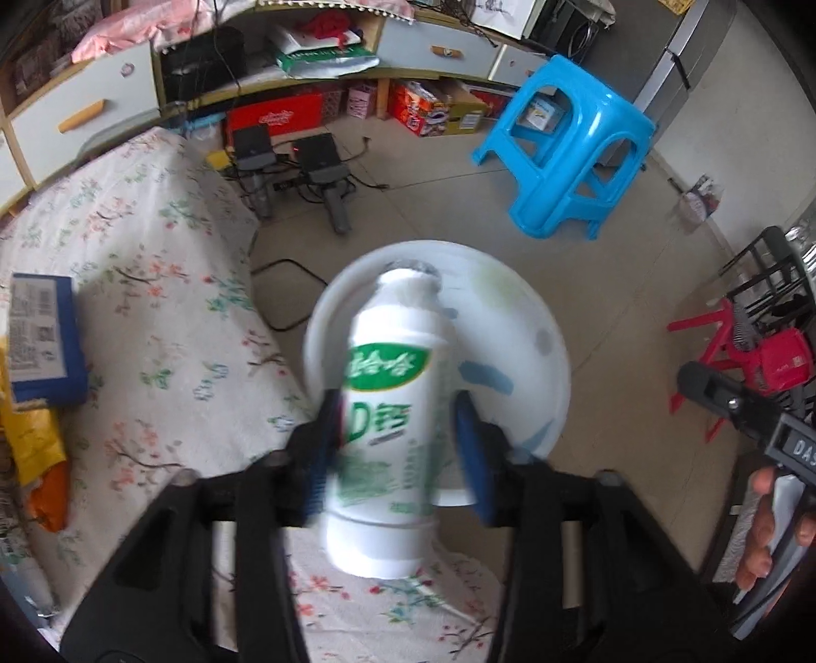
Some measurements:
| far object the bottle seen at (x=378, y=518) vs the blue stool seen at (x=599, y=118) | the blue stool |
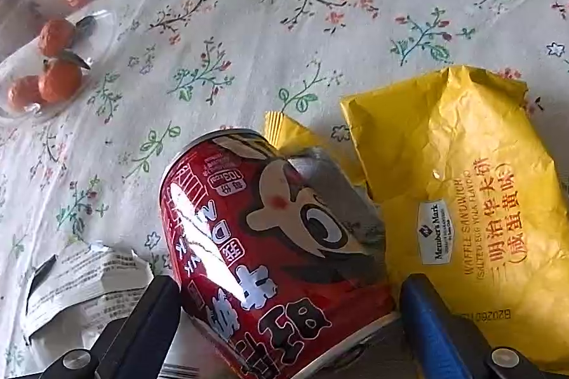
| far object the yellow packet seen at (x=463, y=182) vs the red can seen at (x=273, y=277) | the yellow packet |
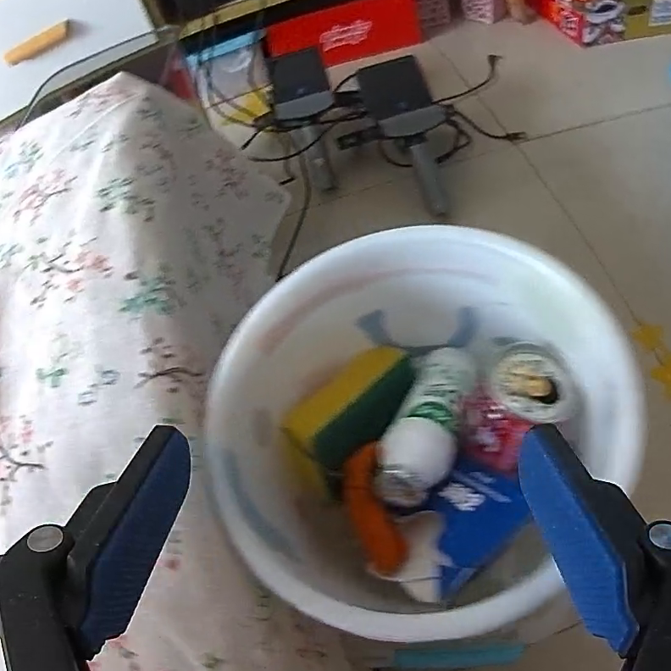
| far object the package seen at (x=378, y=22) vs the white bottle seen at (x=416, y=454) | the package |
